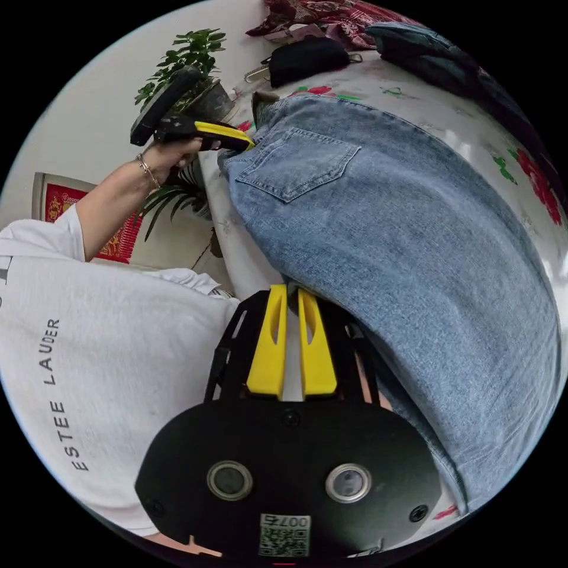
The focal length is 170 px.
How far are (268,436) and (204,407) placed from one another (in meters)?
0.024

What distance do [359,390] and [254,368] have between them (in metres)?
0.044

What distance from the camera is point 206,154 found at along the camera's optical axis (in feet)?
1.343

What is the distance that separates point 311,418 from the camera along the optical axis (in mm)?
43

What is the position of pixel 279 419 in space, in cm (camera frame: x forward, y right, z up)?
(4.3, -0.2, -4.1)

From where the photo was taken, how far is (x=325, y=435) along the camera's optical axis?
0.038m

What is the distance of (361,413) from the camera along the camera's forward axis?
4.3cm

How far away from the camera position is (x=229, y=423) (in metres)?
0.041

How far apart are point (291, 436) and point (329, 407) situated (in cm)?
1.6

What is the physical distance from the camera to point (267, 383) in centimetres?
6.0

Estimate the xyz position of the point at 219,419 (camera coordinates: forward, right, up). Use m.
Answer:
(0.042, -0.022, -0.043)

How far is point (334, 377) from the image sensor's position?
0.060m

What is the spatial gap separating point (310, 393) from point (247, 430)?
2.8 cm

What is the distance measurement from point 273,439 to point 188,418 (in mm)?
30

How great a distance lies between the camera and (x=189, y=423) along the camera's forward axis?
0.128 feet

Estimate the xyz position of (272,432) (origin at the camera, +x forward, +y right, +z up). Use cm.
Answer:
(4.0, -0.4, -4.4)

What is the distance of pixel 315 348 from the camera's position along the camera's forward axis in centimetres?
7.3

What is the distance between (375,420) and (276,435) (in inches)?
1.29
